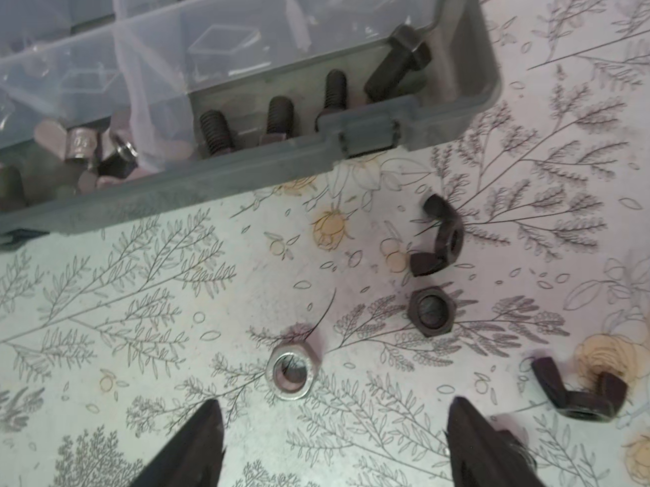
(1) are the fingers sitting to the left of the silver nut at (293, 365)?
a. Yes
b. No
Solution: b
(2) Taking the silver nut at (293, 365) as the fixed target, in which direction, right or left, must the small black nut at (433, 306) travel within the frame?
a. right
b. left
Solution: b
